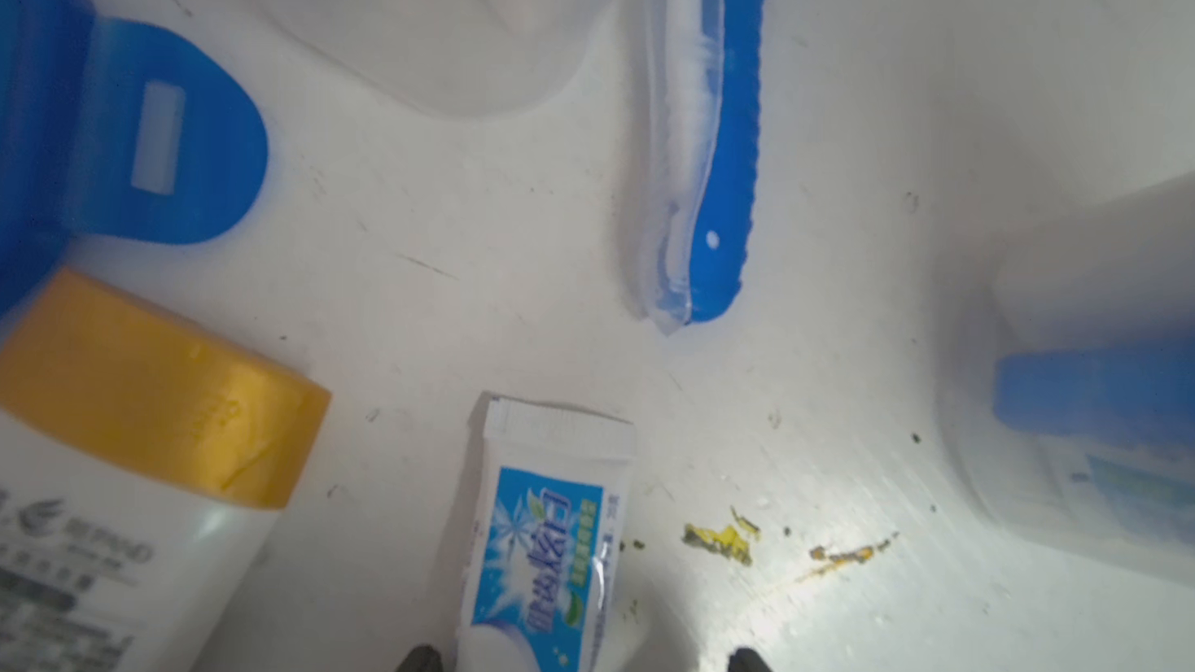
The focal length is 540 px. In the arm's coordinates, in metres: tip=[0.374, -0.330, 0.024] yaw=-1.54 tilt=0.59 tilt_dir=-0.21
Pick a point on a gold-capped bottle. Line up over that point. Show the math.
Gold-capped bottle: at (26, 548)
Spot straight below the gripper: (561, 662)
Error right in the image ≈ -0.068 m
Error up in the image ≈ 0.025 m
Image right, in the arm's axes = (cos(yaw), sin(yaw)) = (cos(-1.54), sin(-1.54)) = (0.031, -1.000)
Image up, in the arm's axes = (-sin(yaw), cos(yaw)) = (1.000, 0.031)
Move = error right × image right + error up × image up = -0.068 × (0.031, -1.000) + 0.025 × (1.000, 0.031) = (0.023, 0.069) m
New position = tip + move = (0.374, -0.330) + (0.023, 0.069) = (0.397, -0.261) m
Length of the move = √(0.023² + 0.069²) = 0.073 m
Lined up already (within 0.02 m)? 0.073 ≥ 0.02, so no
